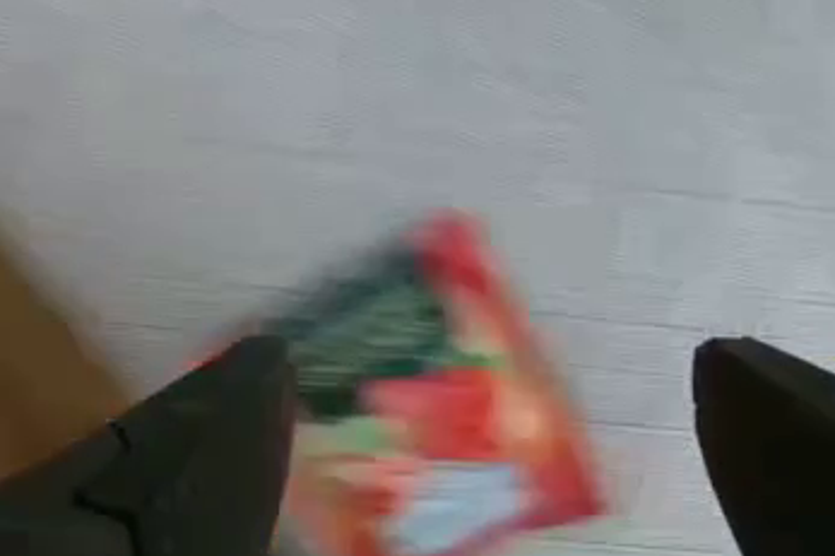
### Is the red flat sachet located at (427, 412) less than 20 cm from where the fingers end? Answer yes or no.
yes

